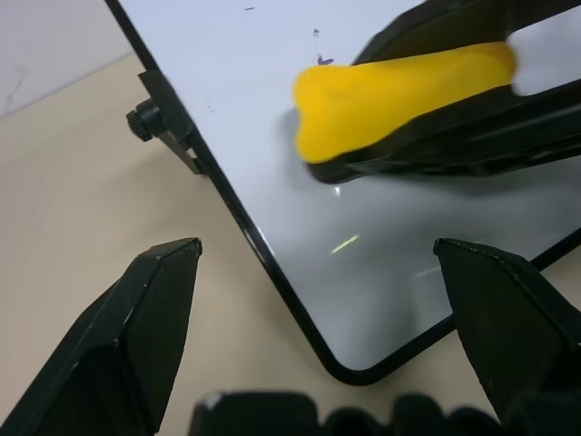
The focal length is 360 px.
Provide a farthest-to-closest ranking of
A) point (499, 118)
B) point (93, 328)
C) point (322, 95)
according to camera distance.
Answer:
1. point (322, 95)
2. point (499, 118)
3. point (93, 328)

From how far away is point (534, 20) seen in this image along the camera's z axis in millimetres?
95

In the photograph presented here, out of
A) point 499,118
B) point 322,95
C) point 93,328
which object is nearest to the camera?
point 93,328

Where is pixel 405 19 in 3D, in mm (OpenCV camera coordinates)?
(35, -62, 109)

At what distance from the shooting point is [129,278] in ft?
0.230

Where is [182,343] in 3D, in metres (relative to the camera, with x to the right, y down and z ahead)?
(-0.026, 0.030, 0.086)

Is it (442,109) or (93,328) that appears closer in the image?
(93,328)

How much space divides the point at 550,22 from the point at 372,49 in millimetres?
48

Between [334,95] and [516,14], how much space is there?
53mm

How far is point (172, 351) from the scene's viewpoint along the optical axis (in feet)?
0.260

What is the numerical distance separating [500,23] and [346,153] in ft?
0.181

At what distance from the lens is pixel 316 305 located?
117 mm

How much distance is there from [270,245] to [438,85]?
0.074 metres

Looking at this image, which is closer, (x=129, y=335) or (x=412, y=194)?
(x=129, y=335)

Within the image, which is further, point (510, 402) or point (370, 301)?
point (370, 301)

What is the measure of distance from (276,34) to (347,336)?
11.7 centimetres

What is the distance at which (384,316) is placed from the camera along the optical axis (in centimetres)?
11.7

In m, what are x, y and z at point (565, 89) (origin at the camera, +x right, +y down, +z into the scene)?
(0.062, -0.029, 0.079)

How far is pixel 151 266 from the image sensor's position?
7.4 centimetres

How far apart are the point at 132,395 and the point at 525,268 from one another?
8.2 cm

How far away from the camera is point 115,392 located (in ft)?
0.203

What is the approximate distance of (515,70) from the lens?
0.101 metres

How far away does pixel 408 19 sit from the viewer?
0.109 metres
